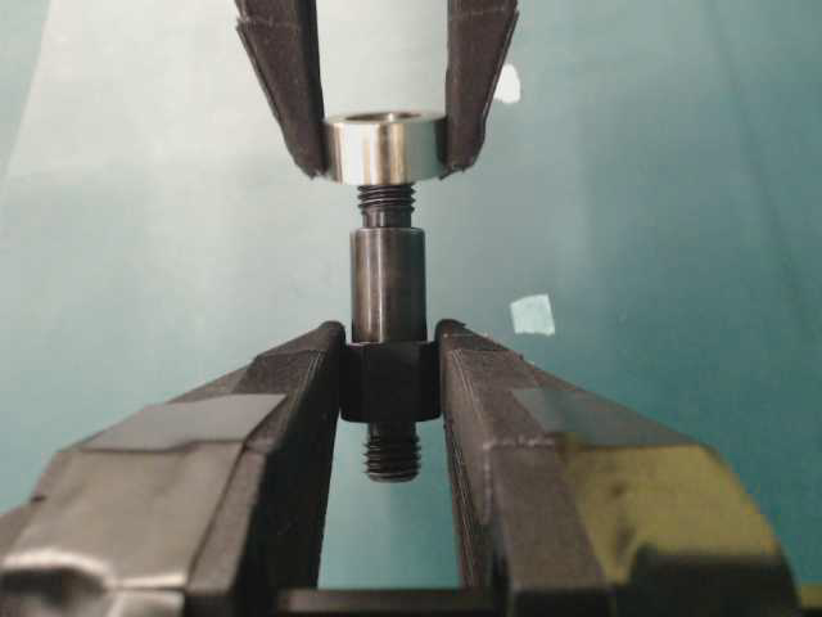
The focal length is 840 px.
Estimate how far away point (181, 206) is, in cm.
28.4
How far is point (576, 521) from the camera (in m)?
0.070
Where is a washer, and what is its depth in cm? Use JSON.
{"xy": [383, 147], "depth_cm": 15.0}
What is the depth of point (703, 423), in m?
0.230
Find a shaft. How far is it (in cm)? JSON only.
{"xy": [388, 275], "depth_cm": 15.6}
